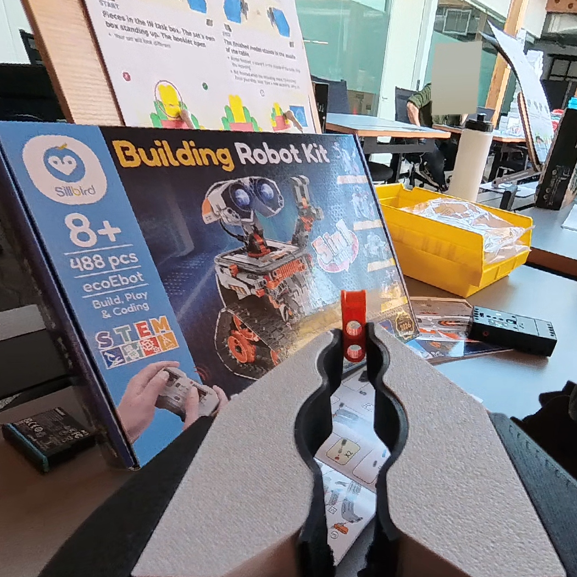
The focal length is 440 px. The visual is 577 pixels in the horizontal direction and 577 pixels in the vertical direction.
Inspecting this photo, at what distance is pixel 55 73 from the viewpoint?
0.39m

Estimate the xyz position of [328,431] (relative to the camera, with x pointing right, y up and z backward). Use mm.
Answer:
(11, -36, -106)

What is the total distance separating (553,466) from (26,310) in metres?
0.59

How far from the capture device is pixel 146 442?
293mm

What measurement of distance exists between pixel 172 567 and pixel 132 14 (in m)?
0.47

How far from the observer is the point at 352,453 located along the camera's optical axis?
1.097 ft

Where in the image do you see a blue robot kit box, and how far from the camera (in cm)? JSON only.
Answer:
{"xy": [173, 253], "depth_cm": 34.4}

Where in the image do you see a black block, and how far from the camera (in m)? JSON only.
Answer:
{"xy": [511, 337], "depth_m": 0.517}

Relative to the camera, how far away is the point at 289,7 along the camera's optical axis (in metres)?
0.60

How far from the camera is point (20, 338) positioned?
1.622ft

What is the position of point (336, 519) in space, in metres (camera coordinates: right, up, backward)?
(0.032, -0.152, -0.265)

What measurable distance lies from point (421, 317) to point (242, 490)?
1.798 ft

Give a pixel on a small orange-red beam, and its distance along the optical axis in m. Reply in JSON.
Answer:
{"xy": [353, 308], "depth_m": 0.137}

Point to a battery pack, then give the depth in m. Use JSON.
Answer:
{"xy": [47, 437], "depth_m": 0.342}

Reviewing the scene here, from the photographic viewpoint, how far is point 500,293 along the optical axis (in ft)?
2.29

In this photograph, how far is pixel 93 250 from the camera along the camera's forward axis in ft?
1.03

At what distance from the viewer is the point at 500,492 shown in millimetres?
67

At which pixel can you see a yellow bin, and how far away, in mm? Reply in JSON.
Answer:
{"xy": [447, 244], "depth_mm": 662}

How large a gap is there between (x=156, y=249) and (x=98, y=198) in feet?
0.15
